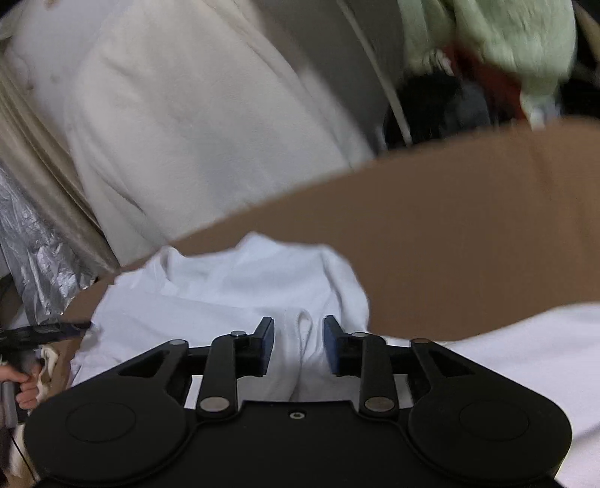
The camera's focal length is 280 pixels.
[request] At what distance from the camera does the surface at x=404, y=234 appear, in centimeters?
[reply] 20
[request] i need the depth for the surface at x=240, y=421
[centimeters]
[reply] 5
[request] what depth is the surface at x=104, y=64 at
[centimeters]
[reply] 45
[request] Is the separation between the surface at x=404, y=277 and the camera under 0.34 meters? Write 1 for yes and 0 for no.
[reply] 1
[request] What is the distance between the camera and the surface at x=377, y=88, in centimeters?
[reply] 55
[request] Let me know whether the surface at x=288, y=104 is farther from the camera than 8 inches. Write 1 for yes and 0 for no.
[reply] 1
